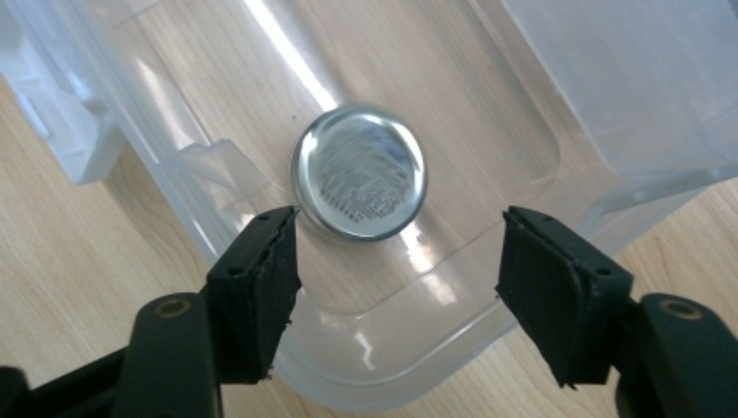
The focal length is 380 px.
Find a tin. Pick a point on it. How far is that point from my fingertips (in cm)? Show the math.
Where the fingertips would meet: pixel (398, 231), depth ≈ 11.2 cm
Tin: pixel (362, 175), depth ≈ 20.1 cm
Forward = object depth - fingertip depth = 20.1 - 11.2 = 8.9 cm
Right of the fingertips ≈ -1.2 cm
Down from the fingertips ≈ -2.4 cm
Total distance = √(forward² + right² + down²) = √(8.9² + (-1.2)² + (-2.4)²) = 9.3 cm
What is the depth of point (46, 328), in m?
0.196
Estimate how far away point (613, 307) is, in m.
0.068
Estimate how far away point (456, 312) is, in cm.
21.8
